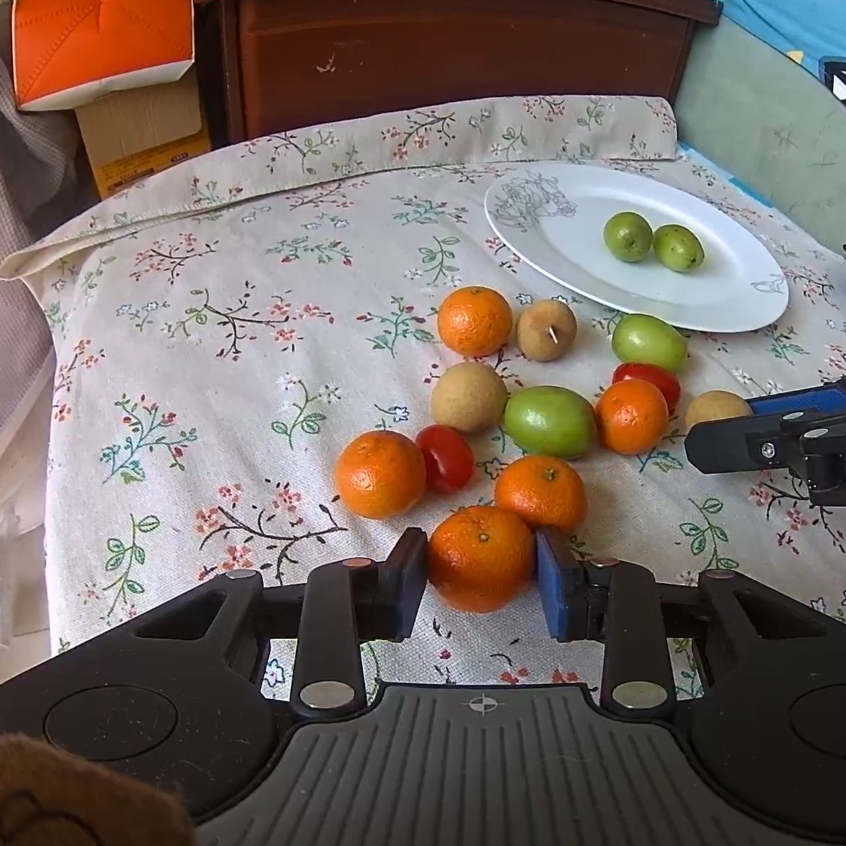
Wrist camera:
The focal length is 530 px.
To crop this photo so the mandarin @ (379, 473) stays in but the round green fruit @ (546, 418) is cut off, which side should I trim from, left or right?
right
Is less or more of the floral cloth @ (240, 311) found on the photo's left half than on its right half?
more
